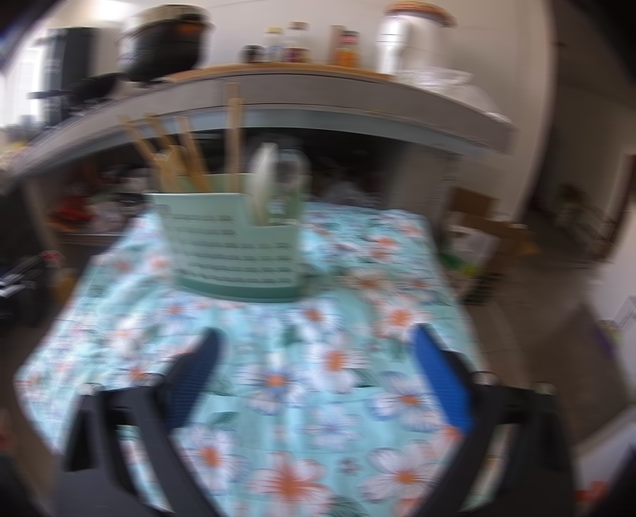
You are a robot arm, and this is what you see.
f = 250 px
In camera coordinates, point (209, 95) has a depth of 33 cm.
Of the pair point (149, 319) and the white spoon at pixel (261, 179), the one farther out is point (149, 319).
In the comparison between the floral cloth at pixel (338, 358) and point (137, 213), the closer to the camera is the floral cloth at pixel (338, 358).
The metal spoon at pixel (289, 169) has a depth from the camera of 24 cm.
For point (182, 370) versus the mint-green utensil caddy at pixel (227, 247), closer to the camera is point (182, 370).
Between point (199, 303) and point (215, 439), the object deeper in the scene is point (199, 303).
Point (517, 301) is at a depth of 105 cm.
